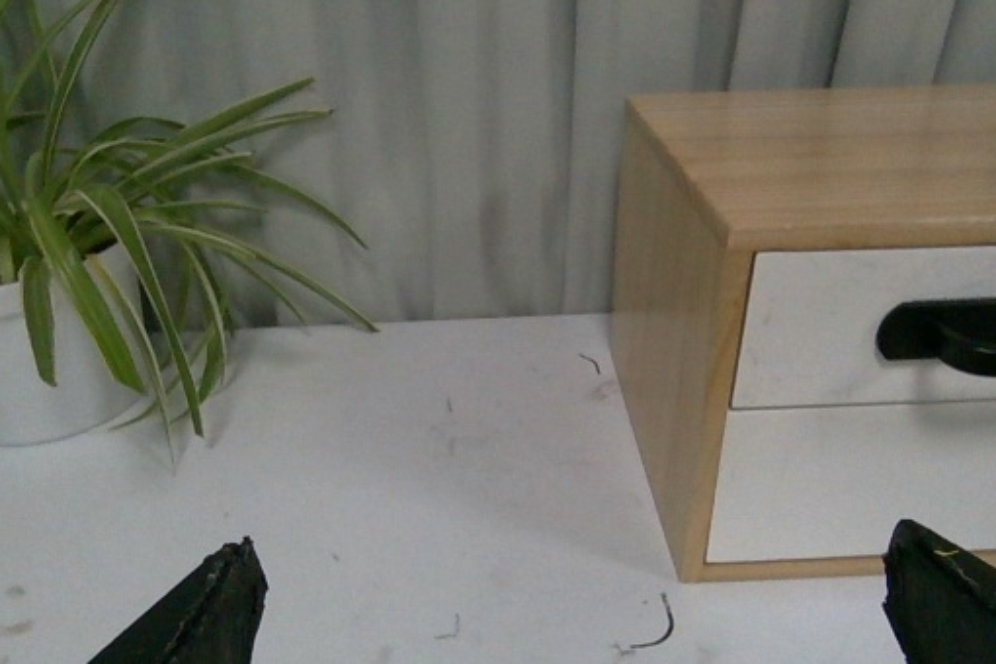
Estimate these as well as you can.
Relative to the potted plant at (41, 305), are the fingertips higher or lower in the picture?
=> lower
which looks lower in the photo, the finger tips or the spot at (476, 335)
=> the finger tips
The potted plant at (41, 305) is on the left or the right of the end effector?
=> left
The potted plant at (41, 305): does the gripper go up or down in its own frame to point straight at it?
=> down
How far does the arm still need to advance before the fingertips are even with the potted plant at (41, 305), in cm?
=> 29.9
